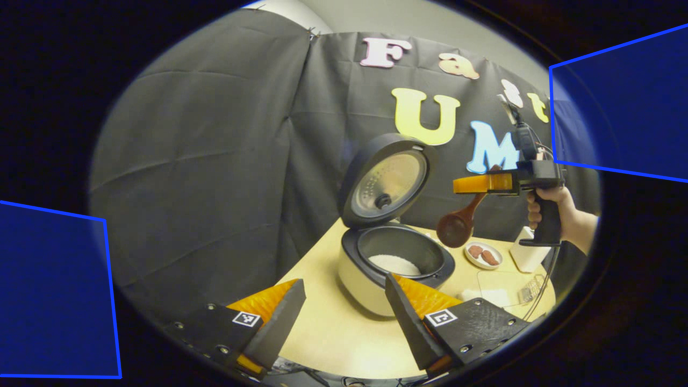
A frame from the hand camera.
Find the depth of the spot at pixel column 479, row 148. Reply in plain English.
Roughly 40.6 cm from the viewpoint.

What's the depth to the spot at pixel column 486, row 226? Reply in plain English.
The camera is 44.5 cm from the spot at pixel column 486, row 226.

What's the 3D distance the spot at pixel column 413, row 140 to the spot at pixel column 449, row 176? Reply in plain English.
Roughly 39.6 cm.

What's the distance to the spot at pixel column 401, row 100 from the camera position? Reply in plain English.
Its depth is about 44.9 cm.

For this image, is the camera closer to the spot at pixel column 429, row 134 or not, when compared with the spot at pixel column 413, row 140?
no

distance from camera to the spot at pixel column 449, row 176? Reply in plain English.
The spot at pixel column 449, row 176 sits about 47.6 cm away.

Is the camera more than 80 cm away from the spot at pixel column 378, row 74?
no

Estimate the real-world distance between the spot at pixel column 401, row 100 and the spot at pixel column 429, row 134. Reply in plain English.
Looks like 15.3 cm.

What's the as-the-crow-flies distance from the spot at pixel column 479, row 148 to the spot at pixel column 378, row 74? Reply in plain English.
I get 43.8 cm.

